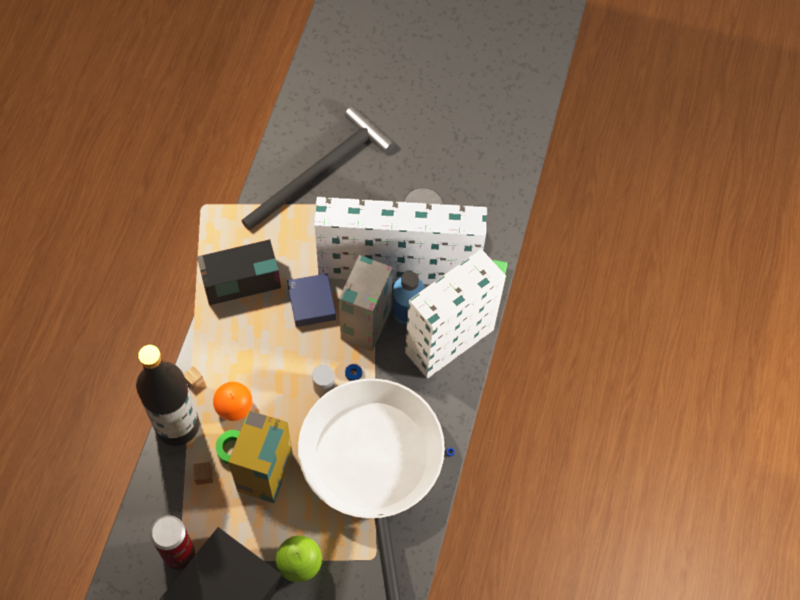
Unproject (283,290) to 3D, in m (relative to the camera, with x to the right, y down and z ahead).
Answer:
(-0.207, -0.017, 2.234)

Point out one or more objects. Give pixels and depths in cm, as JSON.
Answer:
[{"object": "bottle", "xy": [404, 294], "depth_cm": 212.2}, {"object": "box", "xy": [453, 313], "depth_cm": 198.8}]

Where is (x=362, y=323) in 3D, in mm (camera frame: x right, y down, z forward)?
(-63, 39, 2098)

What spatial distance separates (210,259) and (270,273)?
10.7cm

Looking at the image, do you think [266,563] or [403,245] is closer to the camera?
[266,563]

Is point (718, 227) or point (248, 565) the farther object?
point (718, 227)

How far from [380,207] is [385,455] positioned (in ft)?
1.36

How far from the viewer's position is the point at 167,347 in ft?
9.36

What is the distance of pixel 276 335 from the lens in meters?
2.20

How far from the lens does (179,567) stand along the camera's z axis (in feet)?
6.57

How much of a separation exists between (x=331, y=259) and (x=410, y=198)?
17.4 centimetres

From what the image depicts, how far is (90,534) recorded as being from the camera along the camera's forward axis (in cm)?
266.5

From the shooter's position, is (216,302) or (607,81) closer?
(216,302)

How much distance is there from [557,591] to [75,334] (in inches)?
47.82

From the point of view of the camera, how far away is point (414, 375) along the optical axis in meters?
2.17

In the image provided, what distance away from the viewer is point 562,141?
311.7 centimetres

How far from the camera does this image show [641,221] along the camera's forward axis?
9.923 ft

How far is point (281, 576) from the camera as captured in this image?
77.52 inches
